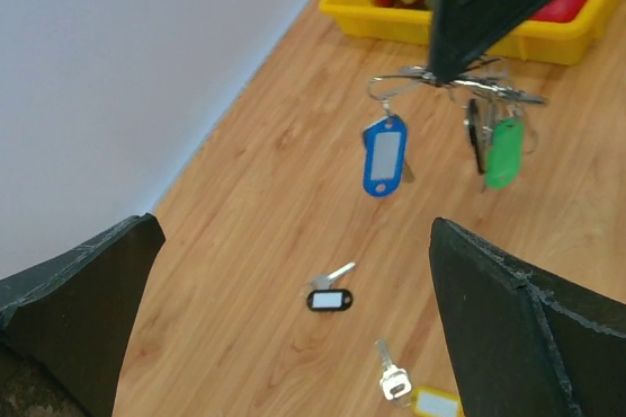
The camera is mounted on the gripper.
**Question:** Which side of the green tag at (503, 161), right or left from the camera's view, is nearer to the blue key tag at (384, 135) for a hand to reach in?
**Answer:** left

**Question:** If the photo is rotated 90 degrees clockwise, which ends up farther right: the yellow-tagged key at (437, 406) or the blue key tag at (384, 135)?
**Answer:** the blue key tag

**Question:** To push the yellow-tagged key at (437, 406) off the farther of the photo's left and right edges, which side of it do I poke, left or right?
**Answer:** right

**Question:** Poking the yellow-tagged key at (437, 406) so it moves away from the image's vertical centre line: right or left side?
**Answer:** left

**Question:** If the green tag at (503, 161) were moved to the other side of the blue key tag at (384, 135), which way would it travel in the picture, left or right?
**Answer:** left

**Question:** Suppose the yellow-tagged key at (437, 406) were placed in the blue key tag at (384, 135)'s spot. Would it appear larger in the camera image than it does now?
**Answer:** yes

